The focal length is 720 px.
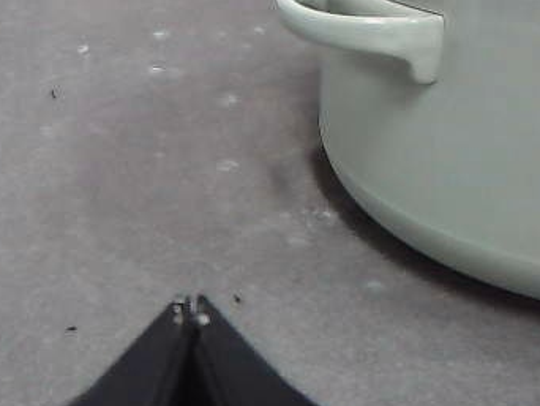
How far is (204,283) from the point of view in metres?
0.32

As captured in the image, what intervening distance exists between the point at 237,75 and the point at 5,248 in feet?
0.74

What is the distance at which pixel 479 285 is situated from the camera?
12.44 inches

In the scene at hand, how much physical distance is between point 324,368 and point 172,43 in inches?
13.99

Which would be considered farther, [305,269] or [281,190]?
[281,190]

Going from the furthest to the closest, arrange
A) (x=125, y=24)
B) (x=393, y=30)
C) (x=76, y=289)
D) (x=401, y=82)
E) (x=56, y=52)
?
(x=125, y=24)
(x=56, y=52)
(x=76, y=289)
(x=401, y=82)
(x=393, y=30)

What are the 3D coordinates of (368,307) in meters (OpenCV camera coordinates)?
(0.041, 0.043, 0.307)

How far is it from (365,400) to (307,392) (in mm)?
21

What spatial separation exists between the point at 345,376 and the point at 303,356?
0.02 meters

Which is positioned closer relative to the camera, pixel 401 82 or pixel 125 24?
pixel 401 82

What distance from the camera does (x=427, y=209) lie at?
0.29 metres

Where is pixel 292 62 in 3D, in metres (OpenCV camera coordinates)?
(0.016, -0.102, 0.520)

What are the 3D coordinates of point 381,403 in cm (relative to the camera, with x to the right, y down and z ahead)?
(3.9, 7.2, 26.7)

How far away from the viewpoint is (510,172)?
257 mm

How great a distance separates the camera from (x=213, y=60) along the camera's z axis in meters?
0.53

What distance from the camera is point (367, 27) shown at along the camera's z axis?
0.24 m

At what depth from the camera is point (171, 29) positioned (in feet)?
1.94

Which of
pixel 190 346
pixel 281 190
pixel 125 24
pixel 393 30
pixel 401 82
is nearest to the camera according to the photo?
pixel 190 346

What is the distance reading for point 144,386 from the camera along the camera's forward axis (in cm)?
9.5

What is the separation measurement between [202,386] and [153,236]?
0.25 meters

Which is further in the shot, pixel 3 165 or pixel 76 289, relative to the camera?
pixel 3 165

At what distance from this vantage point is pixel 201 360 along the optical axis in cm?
10.4

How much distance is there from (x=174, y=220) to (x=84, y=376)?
106 millimetres
